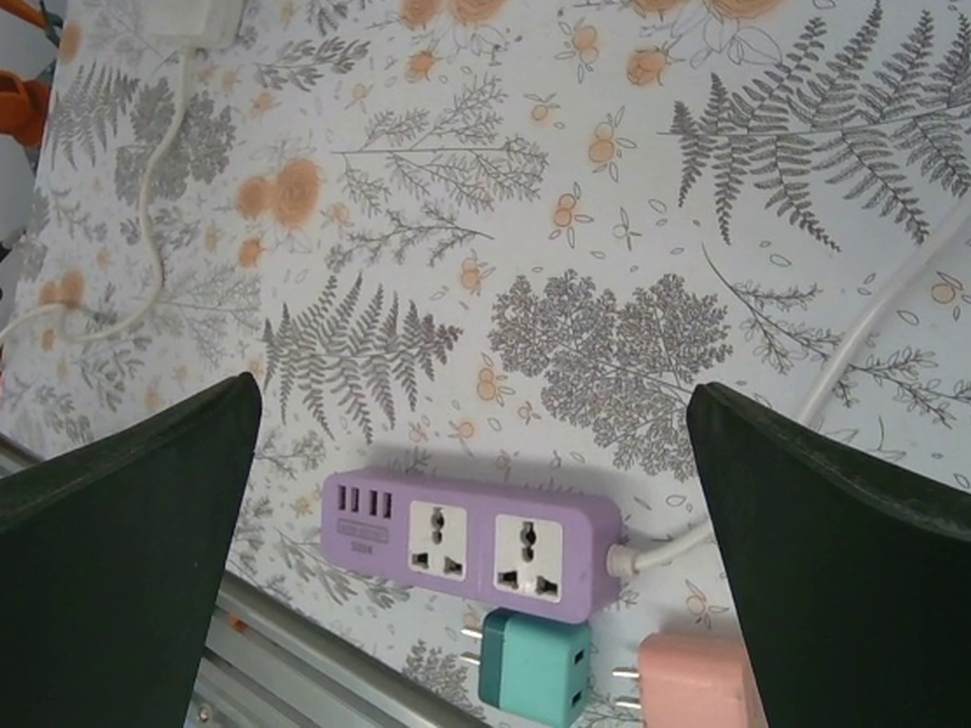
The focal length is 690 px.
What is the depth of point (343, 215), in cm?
42.5
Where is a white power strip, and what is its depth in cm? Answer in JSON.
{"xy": [194, 11], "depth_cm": 48.3}
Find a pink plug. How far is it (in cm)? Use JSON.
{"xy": [695, 679], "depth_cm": 26.3}
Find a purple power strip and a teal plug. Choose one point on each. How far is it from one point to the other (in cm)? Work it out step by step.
Purple power strip: pixel (524, 549), depth ≈ 30.5 cm
Teal plug: pixel (533, 659), depth ≈ 30.1 cm
Offset in the image plane ≈ 4.7 cm
Depth offset = 30.5 − 30.1 = 0.4 cm
Distance = √(offset in the image plane² + depth offset²) = √(4.7² + 0.4²) = 4.7 cm
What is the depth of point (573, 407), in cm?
33.1
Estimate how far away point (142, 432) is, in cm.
10.8
